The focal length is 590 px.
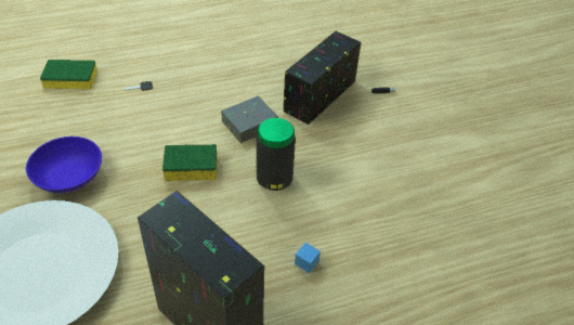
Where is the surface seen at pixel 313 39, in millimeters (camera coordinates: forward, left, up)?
(1348, -61, 282)

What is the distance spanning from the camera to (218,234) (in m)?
0.698

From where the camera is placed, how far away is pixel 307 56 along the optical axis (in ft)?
3.718

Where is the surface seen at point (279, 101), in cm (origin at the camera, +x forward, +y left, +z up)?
(119.7, 1.4, 12.4)

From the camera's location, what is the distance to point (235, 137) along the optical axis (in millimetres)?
1119

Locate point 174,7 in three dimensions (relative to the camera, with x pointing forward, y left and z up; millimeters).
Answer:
(1419, 271, 376)

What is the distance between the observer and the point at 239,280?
65.7 cm

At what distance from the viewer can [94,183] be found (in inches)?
40.53

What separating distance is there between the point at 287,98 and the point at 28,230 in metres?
0.513

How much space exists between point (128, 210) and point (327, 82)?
1.438 ft

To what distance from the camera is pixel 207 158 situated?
1036 mm

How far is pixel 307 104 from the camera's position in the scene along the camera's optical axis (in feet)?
3.666

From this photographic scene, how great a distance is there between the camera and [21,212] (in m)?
0.956

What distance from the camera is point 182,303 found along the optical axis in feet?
2.512

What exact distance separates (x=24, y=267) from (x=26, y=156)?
245 mm
